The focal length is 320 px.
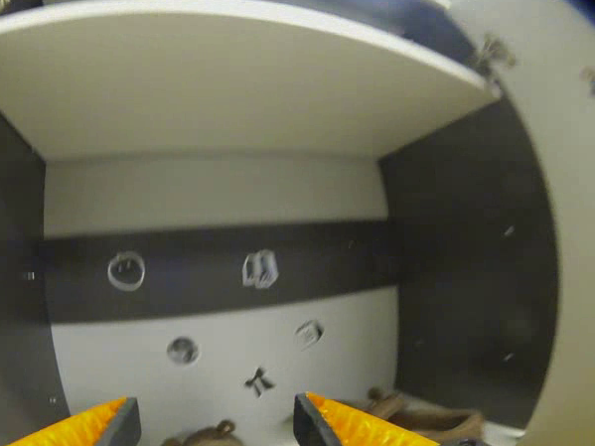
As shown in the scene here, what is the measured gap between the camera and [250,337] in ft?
1.211

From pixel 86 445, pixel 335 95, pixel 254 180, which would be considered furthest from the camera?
pixel 254 180

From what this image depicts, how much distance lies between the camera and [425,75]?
0.272 m

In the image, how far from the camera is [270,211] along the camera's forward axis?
416mm

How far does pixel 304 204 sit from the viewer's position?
0.439 metres

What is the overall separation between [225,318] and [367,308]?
0.689 ft

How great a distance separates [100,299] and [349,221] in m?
0.356

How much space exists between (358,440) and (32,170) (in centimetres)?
39.9

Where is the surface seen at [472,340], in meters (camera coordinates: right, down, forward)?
(0.239, 0.156, 0.342)

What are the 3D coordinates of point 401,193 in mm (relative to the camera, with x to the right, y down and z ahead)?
(164, -54, 476)

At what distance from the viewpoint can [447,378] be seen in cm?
36.4

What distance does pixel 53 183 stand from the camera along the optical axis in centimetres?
30.8

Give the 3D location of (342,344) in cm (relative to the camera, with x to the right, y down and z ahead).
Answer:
(7.1, 19.0, 42.0)

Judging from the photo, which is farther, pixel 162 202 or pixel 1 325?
pixel 162 202

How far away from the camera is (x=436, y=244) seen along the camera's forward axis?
417 mm

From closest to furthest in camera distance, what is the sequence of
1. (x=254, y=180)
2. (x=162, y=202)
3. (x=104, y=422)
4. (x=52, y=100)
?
(x=104, y=422) < (x=52, y=100) < (x=162, y=202) < (x=254, y=180)

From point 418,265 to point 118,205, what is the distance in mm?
421

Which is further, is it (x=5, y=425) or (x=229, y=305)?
(x=229, y=305)

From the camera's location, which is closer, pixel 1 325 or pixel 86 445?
pixel 86 445

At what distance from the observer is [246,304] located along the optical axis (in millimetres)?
376

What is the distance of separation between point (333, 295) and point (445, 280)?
162mm

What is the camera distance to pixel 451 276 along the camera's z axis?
0.388 m

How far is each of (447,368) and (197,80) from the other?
48.6 cm
